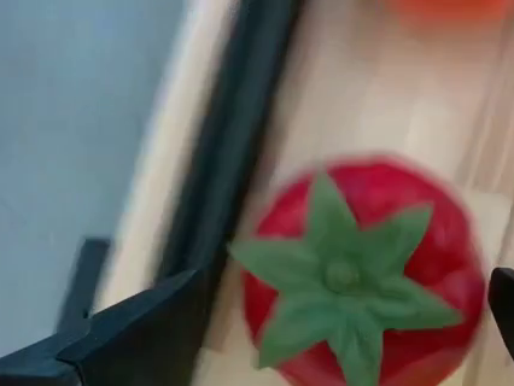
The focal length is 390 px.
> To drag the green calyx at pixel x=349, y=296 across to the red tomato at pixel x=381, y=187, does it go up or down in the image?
Up
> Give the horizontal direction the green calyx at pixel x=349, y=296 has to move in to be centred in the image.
Left
